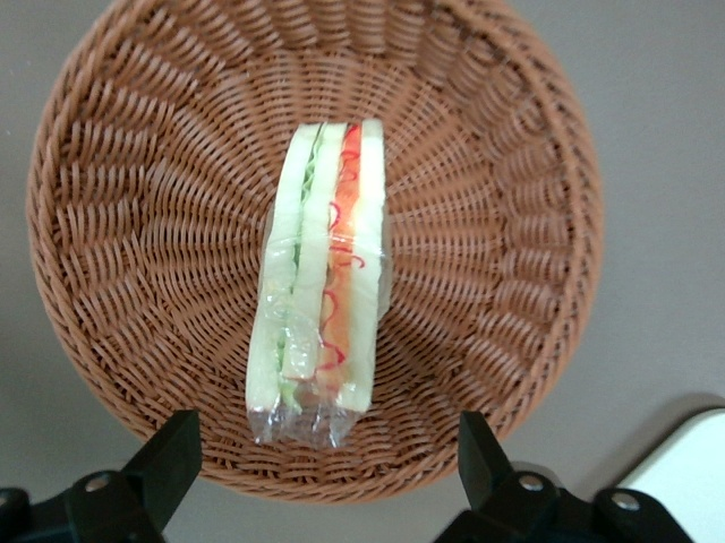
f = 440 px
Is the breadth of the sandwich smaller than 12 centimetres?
Yep

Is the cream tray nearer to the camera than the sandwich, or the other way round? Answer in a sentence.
The closer one is the sandwich.

